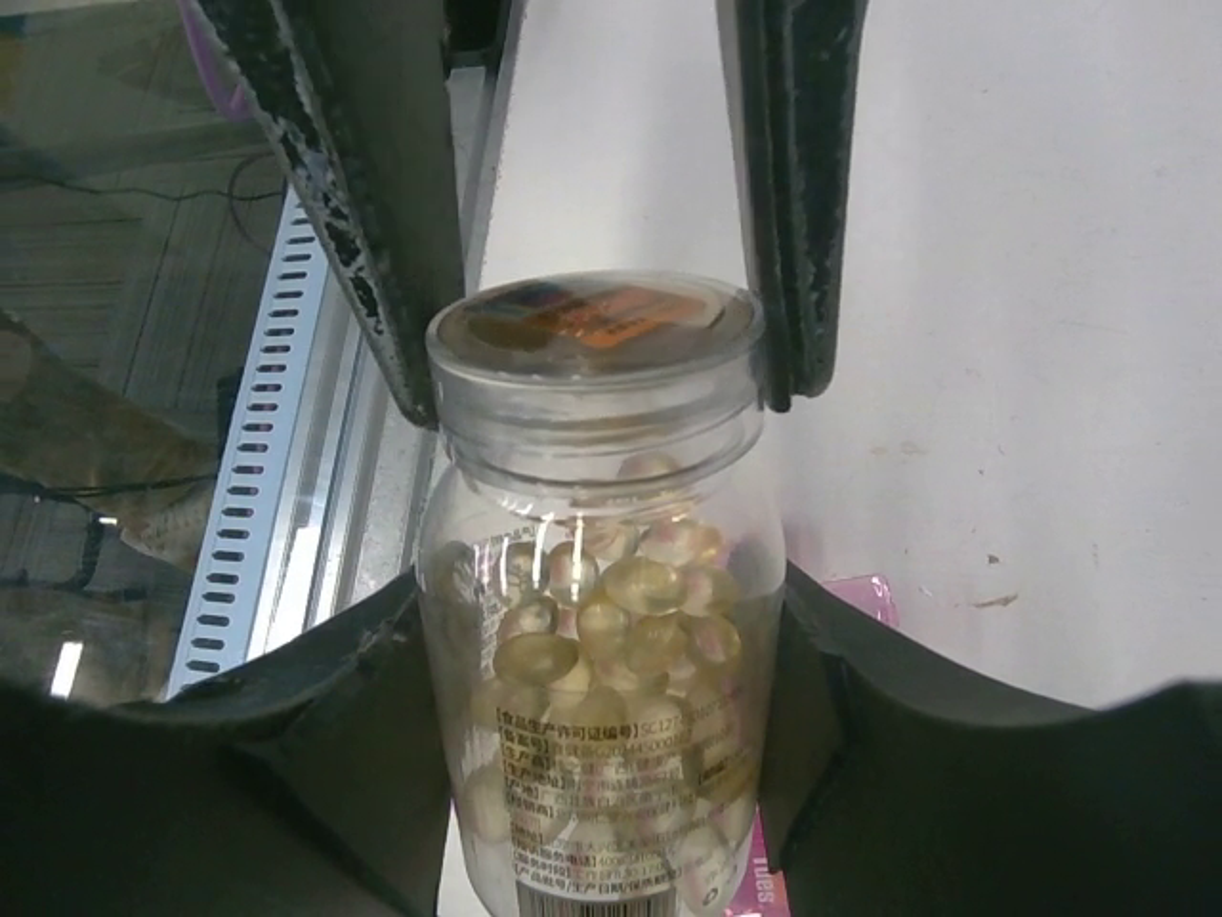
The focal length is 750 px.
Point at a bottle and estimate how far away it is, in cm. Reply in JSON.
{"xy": [600, 564], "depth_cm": 8.3}
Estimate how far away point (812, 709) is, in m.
0.09
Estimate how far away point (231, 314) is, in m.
1.39
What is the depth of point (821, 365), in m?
0.09
